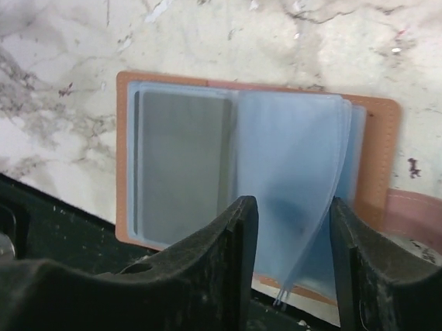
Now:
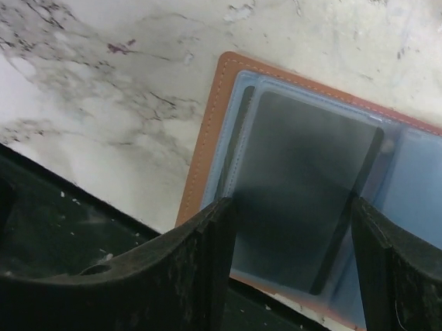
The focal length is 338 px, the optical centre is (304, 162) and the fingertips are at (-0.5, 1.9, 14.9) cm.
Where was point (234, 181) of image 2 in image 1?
[141, 168]
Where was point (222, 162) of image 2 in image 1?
[133, 155]
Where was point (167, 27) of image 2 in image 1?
[87, 68]
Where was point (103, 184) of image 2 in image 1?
[74, 193]
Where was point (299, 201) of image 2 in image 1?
[191, 172]
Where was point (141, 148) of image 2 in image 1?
[90, 160]
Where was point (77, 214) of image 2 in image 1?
[65, 221]
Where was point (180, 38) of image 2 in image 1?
[96, 73]
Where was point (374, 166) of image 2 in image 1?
[231, 130]
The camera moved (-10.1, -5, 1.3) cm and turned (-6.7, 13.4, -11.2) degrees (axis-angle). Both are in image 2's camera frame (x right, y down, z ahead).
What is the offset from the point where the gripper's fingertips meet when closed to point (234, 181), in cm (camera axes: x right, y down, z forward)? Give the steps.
Match in image 1: (141, 168)
Lens distortion: small
Corrected for the turn = (141, 168) rotated by (6.7, -13.4, 11.2) degrees = (33, 80)
Shift in x = 33 − 234 = -201 px
Pixels from centre = 33 − 304 = -271 px
Depth = (focal length × move right − pixels from centre × move ahead) / shift = (338 × (-10.1) − (-271) × 1.3) / (-201) = (-3413.8 − (-352.3)) / (-201) = -3061.5 / (-201) = 15.2 cm
Right of the camera = (x − centre x) × depth / focal length = (234 − 304) × 15.2 / 338 = -3.1 cm
Down from the camera = (y − centre y) × depth / focal length = (181 − 162) × 15.2 / 338 = 0.9 cm
Offset = (right, down, depth) − fingertips = (-3.1, 0.9, 15.2) − (-0.5, 1.9, 14.9) = (-2.6, -1.0, 0.3) cm
Would the fingertips close on that exact spot? maybe
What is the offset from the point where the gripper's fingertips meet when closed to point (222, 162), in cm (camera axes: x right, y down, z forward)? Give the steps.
Match in image 1: (133, 155)
Lens distortion: small
Corrected for the turn = (133, 155) rotated by (6.7, -13.4, 11.2) degrees = (24, 62)
Shift in x = 24 − 222 = -198 px
Pixels from centre = 24 − 304 = -280 px
Depth = (focal length × move right − pixels from centre × move ahead) / shift = (338 × (-10.1) − (-280) × 1.3) / (-198) = (-3413.8 − (-364)) / (-198) = -3049.8 / (-198) = 15.4 cm
Right of the camera = (x − centre x) × depth / focal length = (222 − 304) × 15.4 / 338 = -3.7 cm
Down from the camera = (y − centre y) × depth / focal length = (162 − 162) × 15.4 / 338 = 0.0 cm
Offset = (right, down, depth) − fingertips = (-3.7, 0.0, 15.4) − (-0.5, 1.9, 14.9) = (-3.2, -1.9, 0.5) cm
Would the fingertips close on that exact spot? no
